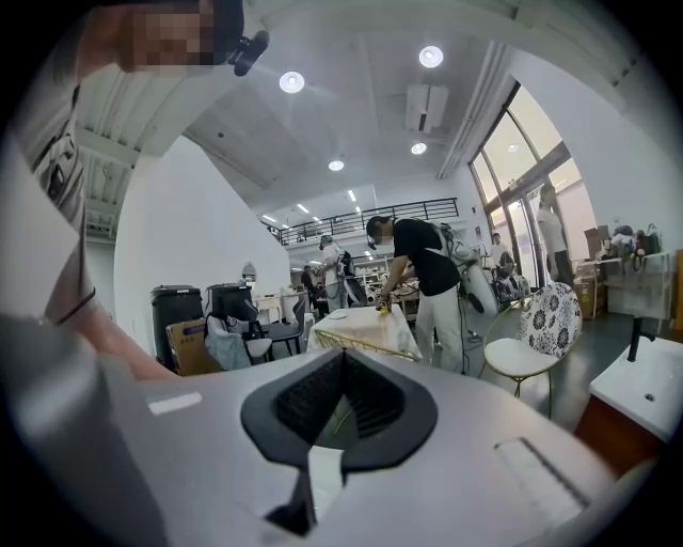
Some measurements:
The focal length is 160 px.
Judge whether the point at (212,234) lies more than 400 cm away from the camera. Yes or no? no
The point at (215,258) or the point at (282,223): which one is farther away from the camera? Of the point at (215,258) and the point at (282,223), the camera is farther from the point at (282,223).
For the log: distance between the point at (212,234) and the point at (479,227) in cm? The point at (479,227) lies at a distance from the point at (212,234) of about 703 cm.
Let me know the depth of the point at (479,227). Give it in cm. The point at (479,227) sits 431 cm from the camera.
